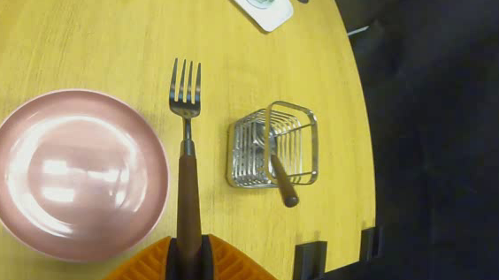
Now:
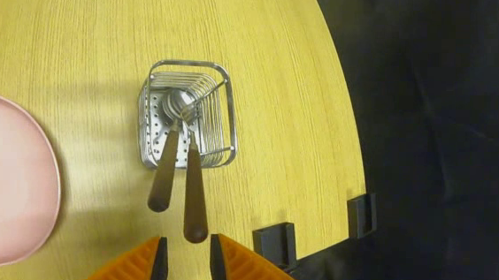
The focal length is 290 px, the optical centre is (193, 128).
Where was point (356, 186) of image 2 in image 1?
[368, 220]
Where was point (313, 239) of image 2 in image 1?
[335, 258]
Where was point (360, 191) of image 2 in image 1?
[371, 224]
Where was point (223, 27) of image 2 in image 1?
[291, 77]
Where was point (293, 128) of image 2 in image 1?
[331, 167]
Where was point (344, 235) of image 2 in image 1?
[356, 257]
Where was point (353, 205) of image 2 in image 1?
[365, 234]
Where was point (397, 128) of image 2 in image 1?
[398, 178]
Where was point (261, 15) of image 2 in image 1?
[317, 71]
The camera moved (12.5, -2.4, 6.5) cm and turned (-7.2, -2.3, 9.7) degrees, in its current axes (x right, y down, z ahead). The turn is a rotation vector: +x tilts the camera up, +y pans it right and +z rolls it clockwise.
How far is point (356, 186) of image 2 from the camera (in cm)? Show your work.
In image 1: (368, 220)
Lens distortion: too large to triangulate
Estimated depth ≈ 41.3 cm
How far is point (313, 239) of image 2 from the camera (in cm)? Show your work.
In image 1: (335, 258)
Lens distortion: too large to triangulate
Estimated depth ≈ 36.8 cm
